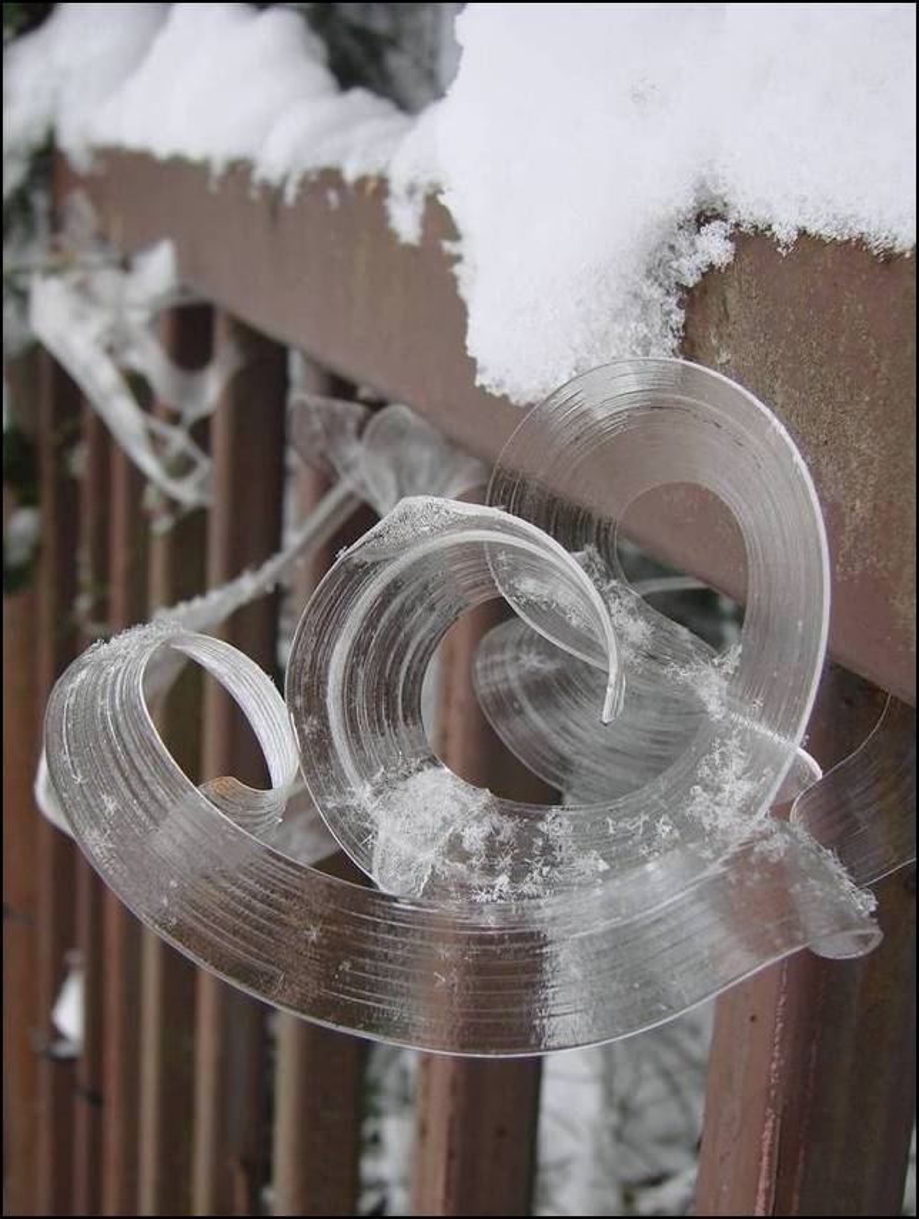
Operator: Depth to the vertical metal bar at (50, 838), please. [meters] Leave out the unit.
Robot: 1.251
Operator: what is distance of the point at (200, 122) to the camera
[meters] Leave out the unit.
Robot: 0.897
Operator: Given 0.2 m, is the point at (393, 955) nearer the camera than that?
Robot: no
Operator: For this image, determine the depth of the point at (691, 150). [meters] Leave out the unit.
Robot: 0.592
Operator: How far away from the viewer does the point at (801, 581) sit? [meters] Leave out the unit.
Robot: 0.549
